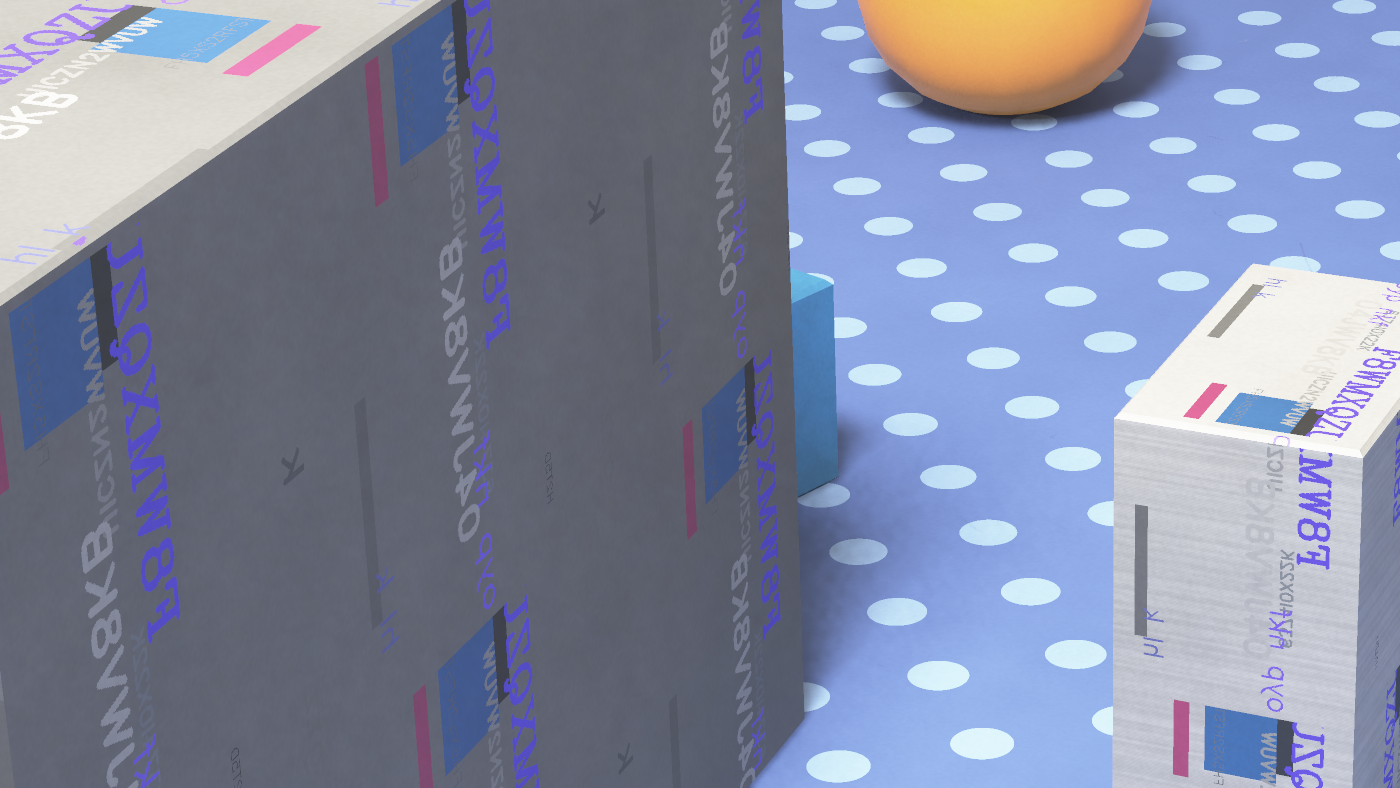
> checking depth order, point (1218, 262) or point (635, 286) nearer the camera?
point (635, 286)
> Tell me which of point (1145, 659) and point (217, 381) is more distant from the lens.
point (1145, 659)
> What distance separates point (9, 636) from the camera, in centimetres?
43.7
